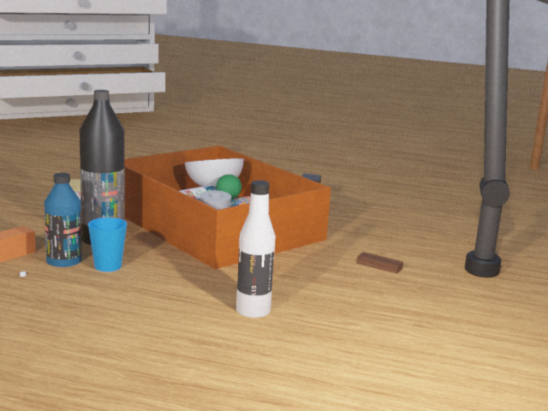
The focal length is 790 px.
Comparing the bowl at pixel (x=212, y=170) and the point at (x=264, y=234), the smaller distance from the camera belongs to the point at (x=264, y=234).
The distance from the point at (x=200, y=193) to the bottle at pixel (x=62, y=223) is 0.36 m.
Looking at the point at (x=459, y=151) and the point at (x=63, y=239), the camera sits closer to the point at (x=63, y=239).
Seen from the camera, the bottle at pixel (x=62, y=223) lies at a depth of 1.47 m.
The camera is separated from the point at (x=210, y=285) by 1.46 m.
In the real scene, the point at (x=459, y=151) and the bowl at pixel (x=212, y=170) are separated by 1.08 m, point to point.
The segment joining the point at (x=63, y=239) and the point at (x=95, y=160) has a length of 0.17 m.
